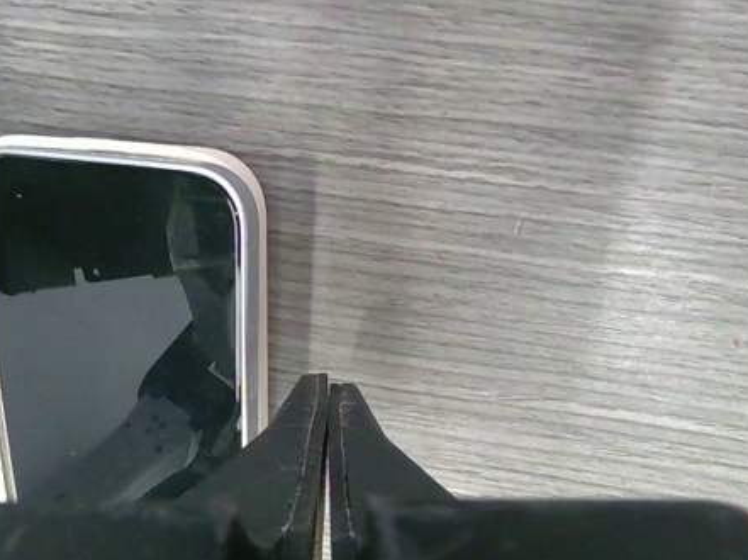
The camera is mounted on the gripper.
I need the approach-axis distance from the fingertips to the phone at (116, 279).
Answer: 28 mm.
Which way must you shift to be aligned with the phone at (116, 279): left or right?
Answer: Left.
